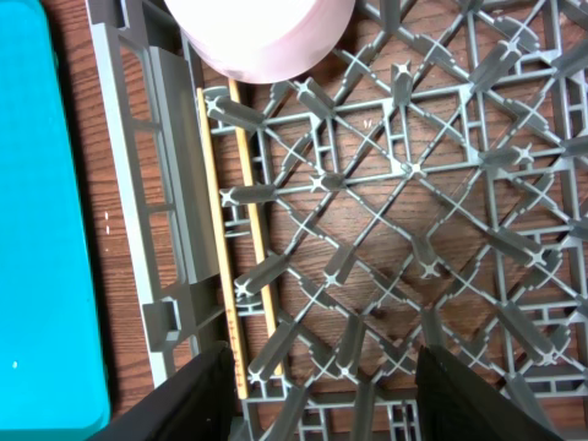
<question>lateral delta fingertips to the teal tray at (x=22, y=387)
Give it in m.</question>
<answer>0.288 metres left</answer>
<question>To have my jaws aim straight at the teal tray, which way in my camera view: up or down?</question>
<answer>Down</answer>
<question>Need depth of the teal tray from the camera. Give it in m.</question>
<answer>0.373 metres</answer>
